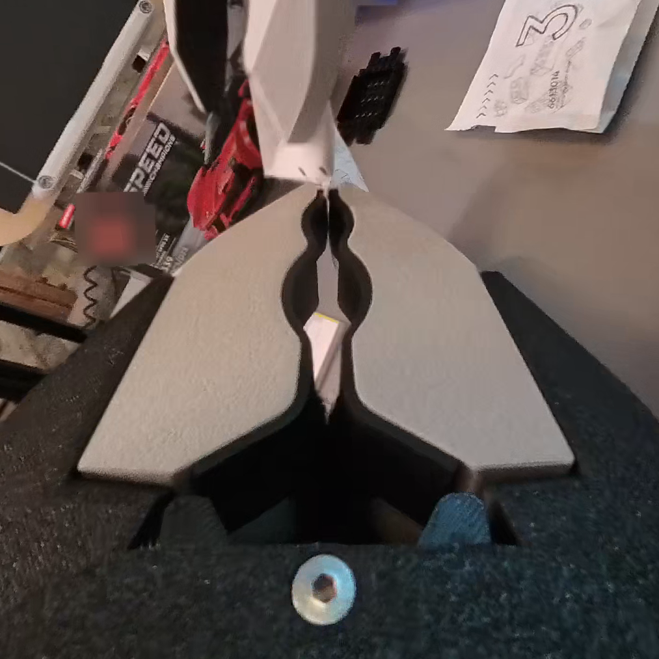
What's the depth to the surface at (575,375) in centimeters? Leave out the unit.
7.9
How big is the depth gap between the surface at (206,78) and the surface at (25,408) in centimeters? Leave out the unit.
6.3
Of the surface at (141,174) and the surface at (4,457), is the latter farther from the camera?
no
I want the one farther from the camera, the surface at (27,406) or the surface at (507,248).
surface at (507,248)
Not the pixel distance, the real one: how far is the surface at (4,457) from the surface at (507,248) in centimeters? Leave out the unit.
28.0
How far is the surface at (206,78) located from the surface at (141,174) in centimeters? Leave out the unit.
29.5
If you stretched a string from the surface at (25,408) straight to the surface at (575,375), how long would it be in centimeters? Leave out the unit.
7.8
